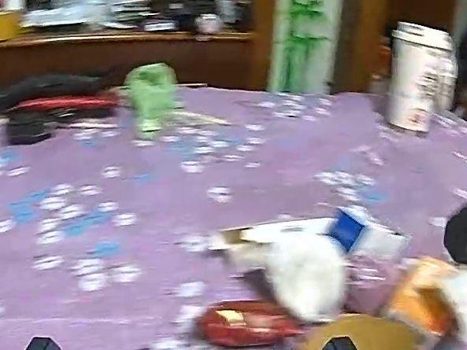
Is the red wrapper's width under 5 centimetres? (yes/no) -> yes
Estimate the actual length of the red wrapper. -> 6.8 centimetres
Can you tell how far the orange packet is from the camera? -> 33.9 centimetres
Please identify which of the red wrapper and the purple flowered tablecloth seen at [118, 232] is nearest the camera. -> the red wrapper
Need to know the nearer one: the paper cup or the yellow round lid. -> the yellow round lid
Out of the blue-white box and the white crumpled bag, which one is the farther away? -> the blue-white box
